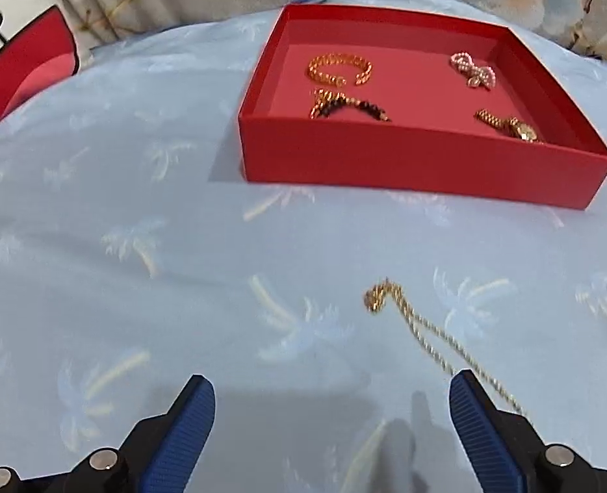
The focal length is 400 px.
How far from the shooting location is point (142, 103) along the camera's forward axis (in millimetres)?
341

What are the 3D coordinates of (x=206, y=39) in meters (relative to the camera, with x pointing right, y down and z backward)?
(-0.116, -0.243, -0.414)

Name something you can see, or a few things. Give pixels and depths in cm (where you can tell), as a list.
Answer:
- gold watch (509, 125): 28.7 cm
- fine gold chain necklace (426, 332)
- gold cuff bracelet (338, 68)

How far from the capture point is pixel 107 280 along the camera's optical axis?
0.611ft

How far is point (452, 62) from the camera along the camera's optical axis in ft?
1.211

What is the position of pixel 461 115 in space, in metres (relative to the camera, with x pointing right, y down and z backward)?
(0.132, -0.112, -0.307)

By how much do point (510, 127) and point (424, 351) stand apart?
22.7 cm

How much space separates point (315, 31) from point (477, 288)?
0.329 metres

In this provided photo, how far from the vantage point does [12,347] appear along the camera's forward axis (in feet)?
0.505

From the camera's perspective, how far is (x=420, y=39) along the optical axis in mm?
379

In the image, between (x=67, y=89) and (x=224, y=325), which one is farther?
(x=67, y=89)

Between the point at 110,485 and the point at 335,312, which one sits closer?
the point at 110,485

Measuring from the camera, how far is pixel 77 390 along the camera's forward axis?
14.2 centimetres

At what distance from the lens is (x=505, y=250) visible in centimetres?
20.4

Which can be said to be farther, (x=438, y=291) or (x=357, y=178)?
(x=357, y=178)

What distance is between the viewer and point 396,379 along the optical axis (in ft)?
0.491

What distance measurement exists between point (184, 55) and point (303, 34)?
128 millimetres

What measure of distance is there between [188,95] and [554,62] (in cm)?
42.1
